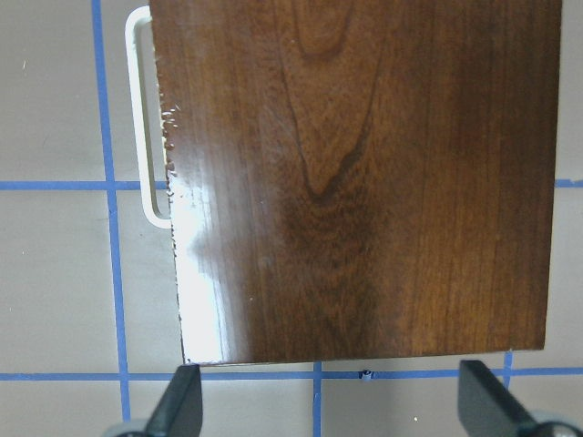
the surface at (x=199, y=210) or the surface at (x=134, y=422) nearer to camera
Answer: The surface at (x=199, y=210).
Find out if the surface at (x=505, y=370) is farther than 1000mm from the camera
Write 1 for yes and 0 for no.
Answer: 0
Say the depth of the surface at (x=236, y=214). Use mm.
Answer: Approx. 276mm.
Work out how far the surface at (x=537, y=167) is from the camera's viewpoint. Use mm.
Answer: Approx. 276mm.
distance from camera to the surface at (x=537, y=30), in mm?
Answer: Approx. 263mm.
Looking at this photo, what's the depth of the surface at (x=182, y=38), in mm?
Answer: Approx. 257mm.
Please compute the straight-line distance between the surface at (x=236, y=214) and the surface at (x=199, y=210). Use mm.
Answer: Approx. 24mm.
